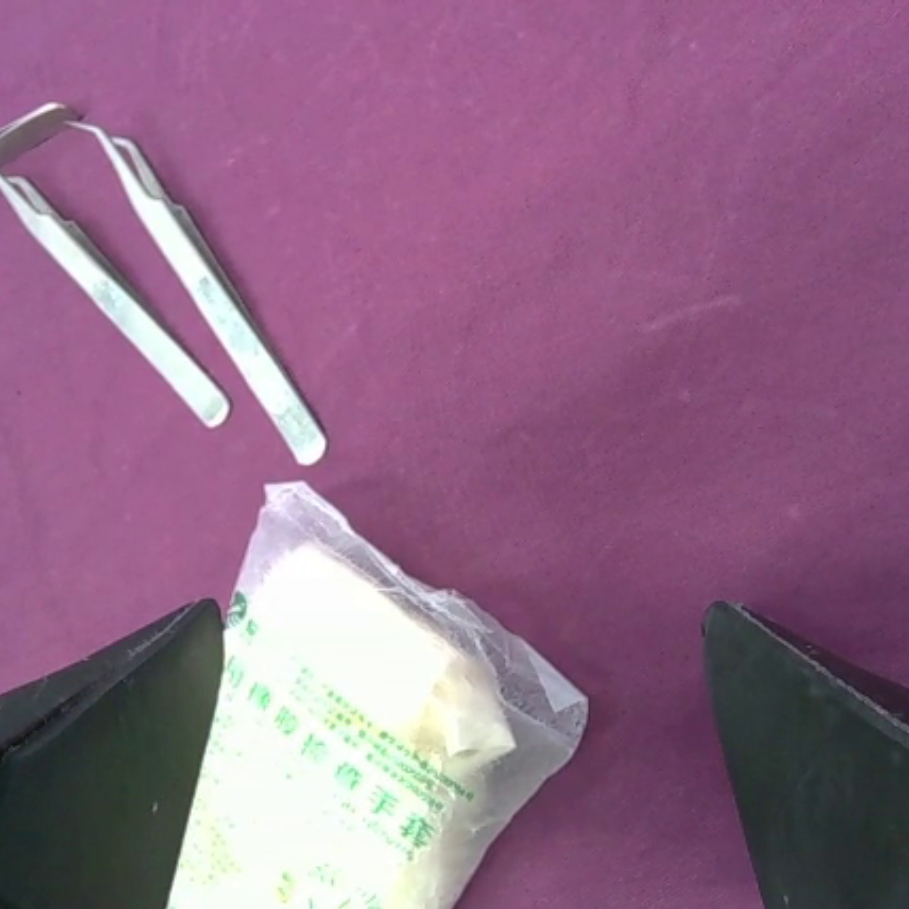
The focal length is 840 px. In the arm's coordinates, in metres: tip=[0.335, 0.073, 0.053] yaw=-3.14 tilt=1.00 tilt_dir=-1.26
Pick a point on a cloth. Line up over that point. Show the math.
Cloth: at (667, 309)
Where the gripper would land: (537, 612)
Error right in the picture ≈ 0.029 m
Error up in the picture ≈ 0.063 m
Picture right, in the arm's axes = (cos(yaw), sin(yaw)) = (cos(-3.14), sin(-3.14)) = (-1.000, -0.002)
Picture up, in the arm's axes = (-sin(yaw), cos(yaw)) = (0.002, -1.000)
Move = error right · picture right + error up · picture up = 0.029 · (-1.000, -0.002) + 0.063 · (0.002, -1.000) = (-0.029, -0.063) m
New position = tip + move = (0.335, 0.073) + (-0.029, -0.063) = (0.306, 0.010) m
Distance to move = √((-0.029)² + (-0.063)²) = 0.069 m
Already lined up (within 0.02 m)? 0.069 ≥ 0.02, so no
